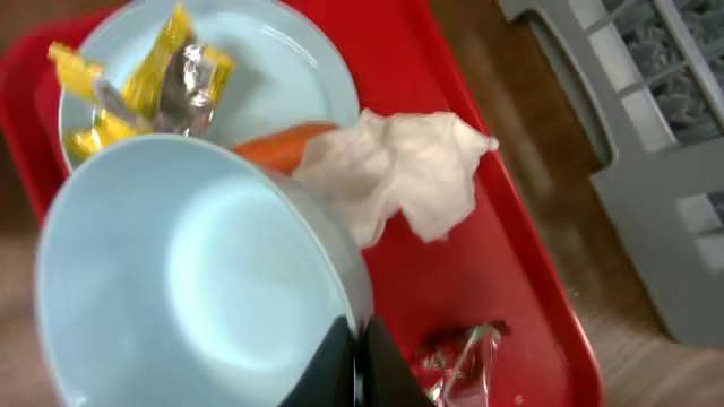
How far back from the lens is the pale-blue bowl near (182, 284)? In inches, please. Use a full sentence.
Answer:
From where the picture was taken, the pale-blue bowl near (182, 284) is about 5.7 in away.
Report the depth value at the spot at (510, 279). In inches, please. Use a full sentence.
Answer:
The distance from the camera to the spot at (510, 279) is 11.2 in.
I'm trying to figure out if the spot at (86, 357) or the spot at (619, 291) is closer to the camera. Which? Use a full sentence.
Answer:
Of the two, the spot at (86, 357) and the spot at (619, 291), the one nearest the camera is the spot at (86, 357).
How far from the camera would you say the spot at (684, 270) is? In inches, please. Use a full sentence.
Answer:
The distance from the camera to the spot at (684, 270) is 10.8 in.
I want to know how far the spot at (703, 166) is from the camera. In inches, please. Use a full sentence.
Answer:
The spot at (703, 166) sits 9.3 in from the camera.
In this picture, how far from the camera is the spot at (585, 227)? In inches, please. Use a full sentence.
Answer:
The spot at (585, 227) sits 12.1 in from the camera.
